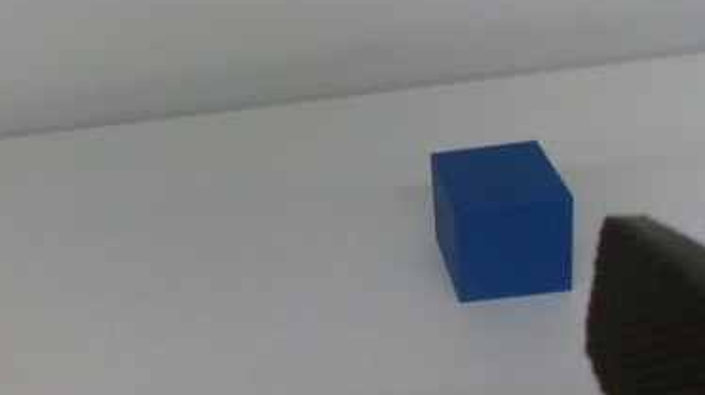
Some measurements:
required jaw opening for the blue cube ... 63 mm
